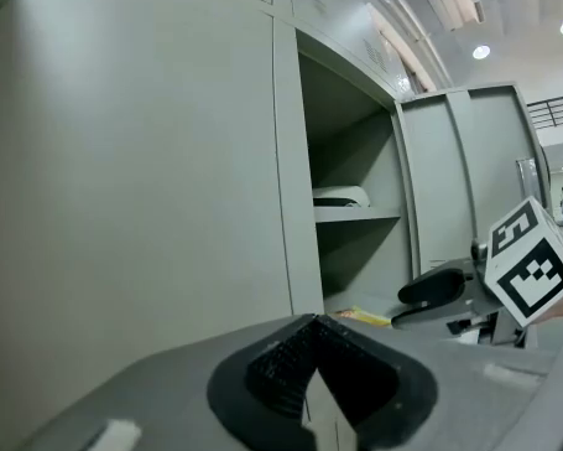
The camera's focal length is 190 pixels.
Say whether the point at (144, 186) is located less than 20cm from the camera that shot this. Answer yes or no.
Yes.

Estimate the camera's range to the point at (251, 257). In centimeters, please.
About 11.5cm.

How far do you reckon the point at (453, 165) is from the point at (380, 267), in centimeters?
Approximately 26.7cm.

